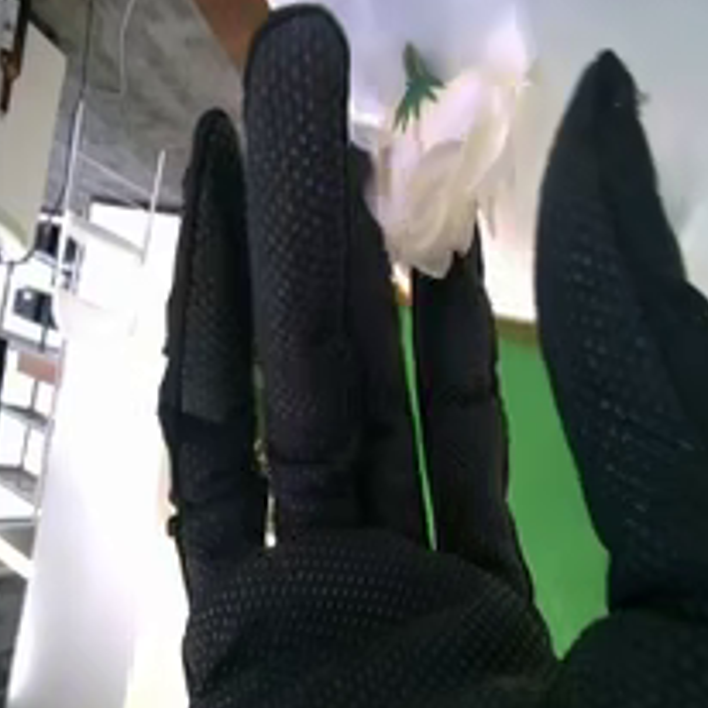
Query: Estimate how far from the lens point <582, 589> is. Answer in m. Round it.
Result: 1.0
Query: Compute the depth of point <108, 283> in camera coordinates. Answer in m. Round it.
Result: 2.7
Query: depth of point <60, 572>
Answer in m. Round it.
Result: 2.7
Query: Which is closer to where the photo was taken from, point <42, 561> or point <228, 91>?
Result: point <228, 91>
